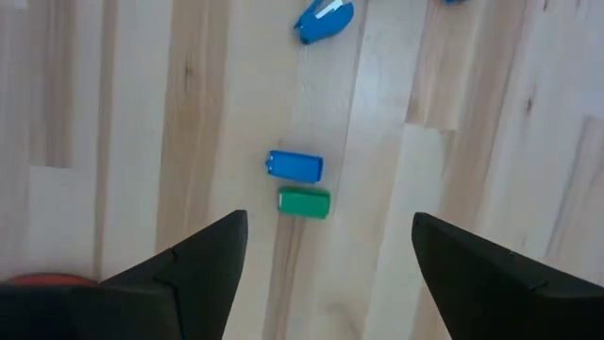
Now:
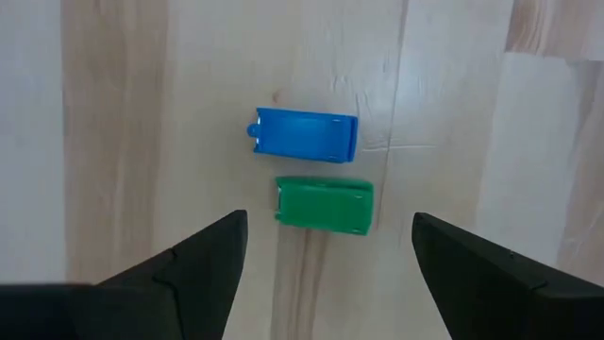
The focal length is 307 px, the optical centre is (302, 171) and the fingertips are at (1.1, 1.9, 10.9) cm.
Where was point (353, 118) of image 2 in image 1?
[321, 158]
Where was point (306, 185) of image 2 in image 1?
[295, 193]
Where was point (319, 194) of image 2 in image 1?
[302, 198]
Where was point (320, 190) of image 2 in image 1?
[303, 196]
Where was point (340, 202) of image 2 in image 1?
[312, 202]
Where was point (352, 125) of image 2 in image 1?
[320, 162]
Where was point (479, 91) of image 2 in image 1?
[391, 144]
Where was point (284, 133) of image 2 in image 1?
[285, 166]
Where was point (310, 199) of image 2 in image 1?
[297, 200]
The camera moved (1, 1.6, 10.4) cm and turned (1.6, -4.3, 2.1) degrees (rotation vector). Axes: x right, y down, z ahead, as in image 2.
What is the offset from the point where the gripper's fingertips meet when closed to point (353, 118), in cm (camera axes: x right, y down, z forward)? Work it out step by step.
In image 1: (321, 158)
Lens distortion: small
Without the rotation = (321, 158) rotated by (-1.6, 4.3, -2.1) degrees = (344, 165)
Shift in y = 165 - 118 = 47 px
Pixels from centre = 165 - 171 = -6 px
Depth = (focal length * move down - pixels from centre * move ahead) / shift = (307 * 1.6 - (-6) * 10.4) / 47 = (491.2 - (-62.4)) / 47 = 553.6 / 47 = 11.8 cm
Right of the camera = (x - centre x) * depth / focal length = (353 - 302) * 11.8 / 307 = 2.0 cm
Down from the camera = (y - centre y) * depth / focal length = (118 - 171) * 11.8 / 307 = -2.0 cm
Offset = (right, down, depth) - fingertips = (2.0, -2.0, 11.8) - (1.1, 1.9, 10.9) = (0.9, -3.9, 0.9) cm
Between the fingers? no
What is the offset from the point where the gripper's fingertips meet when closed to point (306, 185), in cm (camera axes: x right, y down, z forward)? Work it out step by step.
In image 1: (295, 193)
Lens distortion: small
Without the rotation = (295, 193) rotated by (-1.6, 4.3, -2.1) degrees = (319, 201)
Shift in y = 201 - 185 = 16 px
Pixels from centre = 201 - 171 = 30 px
Depth = (focal length * move down - pixels from centre * move ahead) / shift = (307 * 1.6 - 30 * 10.4) / 16 = (491.2 - 312) / 16 = 179.2 / 16 = 11.2 cm
Right of the camera = (x - centre x) * depth / focal length = (306 - 302) * 11.2 / 307 = 0.1 cm
Down from the camera = (y - centre y) * depth / focal length = (185 - 171) * 11.2 / 307 = 0.5 cm
Offset = (right, down, depth) - fingertips = (0.1, 0.5, 11.2) - (1.1, 1.9, 10.9) = (-1.0, -1.4, 0.3) cm
Between the fingers? maybe
